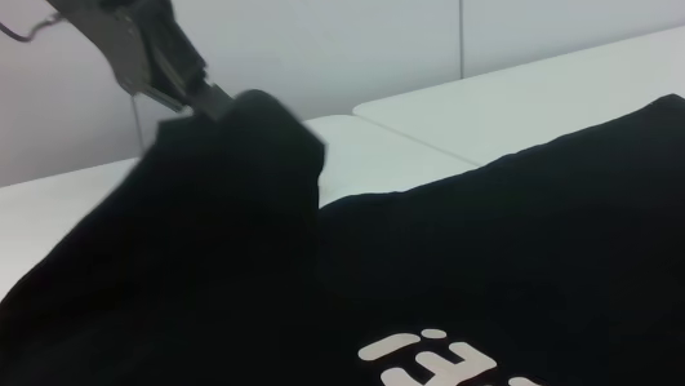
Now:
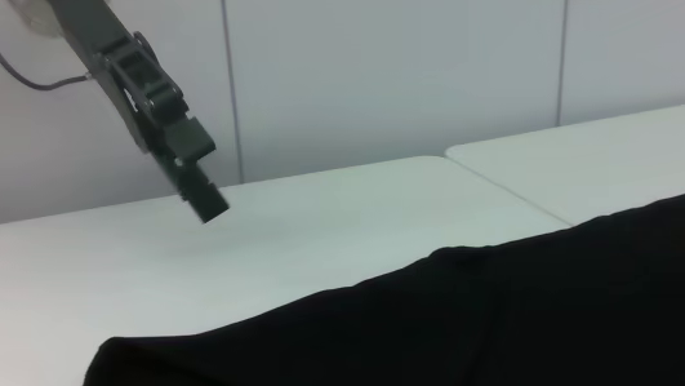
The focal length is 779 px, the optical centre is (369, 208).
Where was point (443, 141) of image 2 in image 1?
[348, 99]
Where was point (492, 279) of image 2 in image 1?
[402, 221]
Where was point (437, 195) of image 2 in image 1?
[345, 149]
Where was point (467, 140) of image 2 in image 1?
[373, 97]
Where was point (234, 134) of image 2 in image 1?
[128, 103]
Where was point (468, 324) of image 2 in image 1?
[381, 264]
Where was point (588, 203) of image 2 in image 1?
[494, 145]
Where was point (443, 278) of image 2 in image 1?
[353, 224]
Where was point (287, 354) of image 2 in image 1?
[193, 308]
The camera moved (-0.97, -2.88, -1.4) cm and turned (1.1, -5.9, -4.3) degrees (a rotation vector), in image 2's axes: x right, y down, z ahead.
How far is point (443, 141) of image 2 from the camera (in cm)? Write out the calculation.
Match in image 1: (348, 99)
Lens distortion: small
With the camera's turn undone = (348, 99) rotated by (-1.1, 5.9, 4.3) degrees = (436, 116)
Shift in y = 116 - 141 = -25 px
Pixels from centre = 116 - 208 = -92 px
Depth = (focal length · move down - pixels from centre · move ahead) / shift = (779 · (-2.88) - (-92) · (-1.4)) / (-25) = (-2243.52 - 128.8) / (-25) = -2372.32 / (-25) = 94.9 cm
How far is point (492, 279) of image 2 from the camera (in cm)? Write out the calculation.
Match in image 1: (402, 221)
Lens distortion: small
With the camera's turn undone = (402, 221) rotated by (-1.1, 5.9, 4.3) degrees = (481, 242)
Shift in y = 242 - 279 = -37 px
Pixels from centre = 242 - 208 = 34 px
Depth = (focal length · move down - pixels from centre · move ahead) / shift = (779 · (-2.88) - 34 · (-1.4)) / (-37) = (-2243.52 - (-47.6)) / (-37) = -2195.92 / (-37) = 59.3 cm
